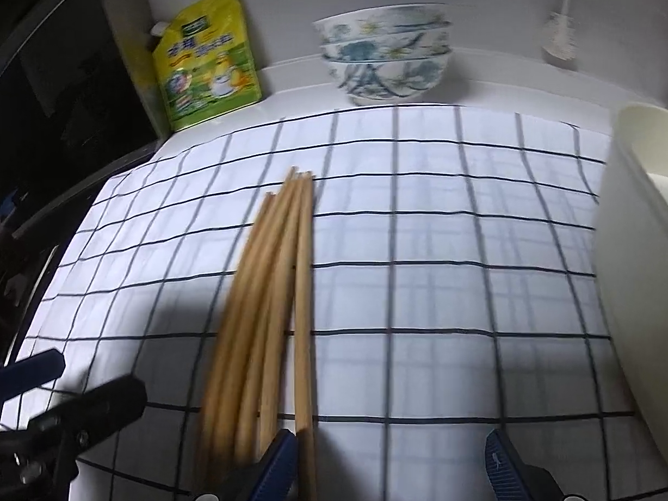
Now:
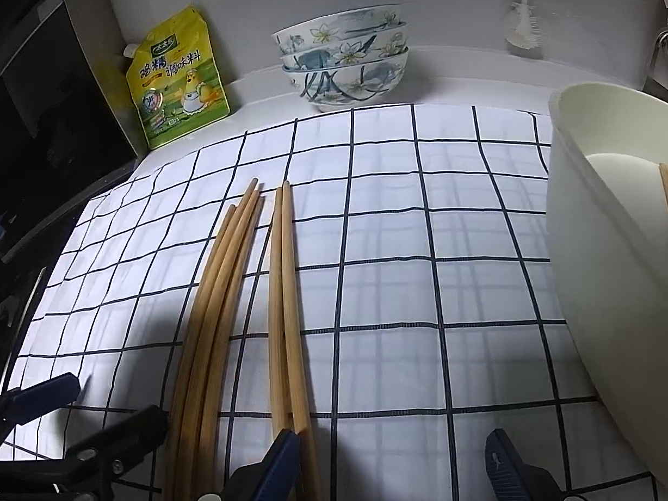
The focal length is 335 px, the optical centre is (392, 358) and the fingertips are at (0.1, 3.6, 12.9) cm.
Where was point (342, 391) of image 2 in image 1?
[394, 396]
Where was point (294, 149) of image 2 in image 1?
[334, 140]
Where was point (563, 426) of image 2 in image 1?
[606, 441]
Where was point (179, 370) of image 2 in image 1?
[213, 363]
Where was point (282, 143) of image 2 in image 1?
[320, 133]
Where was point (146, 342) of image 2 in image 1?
[172, 331]
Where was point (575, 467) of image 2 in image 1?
[614, 482]
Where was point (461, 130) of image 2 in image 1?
[504, 136]
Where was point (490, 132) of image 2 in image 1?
[532, 141]
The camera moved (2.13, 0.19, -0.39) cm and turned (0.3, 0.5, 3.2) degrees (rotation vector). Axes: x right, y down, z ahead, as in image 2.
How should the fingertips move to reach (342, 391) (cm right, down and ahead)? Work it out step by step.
Match in image 1: (394, 396)
Lens distortion: small
Without the rotation = (394, 396) rotated by (-0.3, -0.5, -3.2) degrees = (393, 398)
Shift in x = 393 − 342 = 51 px
Pixels from centre = 393 − 392 = 1 px
Depth = (focal length × move right − pixels from centre × move ahead) ÷ shift = (335 × 2.13 − 1 × (-0.39)) ÷ 51 = (713.55 − (-0.39)) ÷ 51 = 713.94 ÷ 51 = 14.0 cm
Right of the camera = (x − centre x) × depth ÷ focal length = (342 − 392) × 14.0 ÷ 335 = -2.1 cm
Down from the camera = (y − centre y) × depth ÷ focal length = (391 − 358) × 14.0 ÷ 335 = 1.4 cm
From the fingertips = (right, down, depth) − fingertips = (-2.1, 1.4, 14.0) − (0.1, 3.6, 12.9) = (-2.2, -2.2, 1.1) cm
Would the fingertips close on that exact spot? no
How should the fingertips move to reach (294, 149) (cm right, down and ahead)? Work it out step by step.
Match in image 1: (334, 140)
Lens distortion: too large to triangulate
Depth ≈ 20.9 cm
Right of the camera ≈ -7.4 cm
Down from the camera ≈ -15.8 cm
From the fingertips = (right, down, depth) − fingertips = (-7.4, -15.8, 20.9) − (0.1, 3.6, 12.9) = (-7.5, -19.4, 8.0) cm
Would the fingertips close on that exact spot? no
